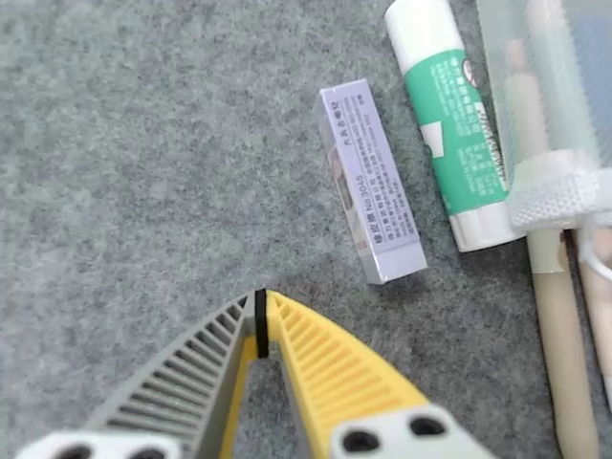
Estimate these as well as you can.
Depth of the eraser at pixel (372, 183) from the viewer, in centimeters? No need to be exact.
12 centimetres

Quick one: depth of the adjacent glue stick at pixel (449, 125), in centimeters? No need to be exact.
13 centimetres

From where this photo was taken, how far away is pixel (447, 60), in centimeters? No need to be exact.
13 centimetres

From the camera, how far is pixel (183, 177), in centimeters? No need to be exact.
14 centimetres

Could you estimate how far pixel (574, 261) is from the camera, in centimeters? No need to be exact.
14 centimetres

Identify the one closer to the camera: pixel (540, 164) or pixel (595, 380).
pixel (540, 164)

If I'm looking through this camera, how far away is pixel (513, 353), in centimeters? No need to be exact.
14 centimetres

Check whether the distance from the camera to pixel (456, 125) is below 7 centimetres. (Y/N)
N

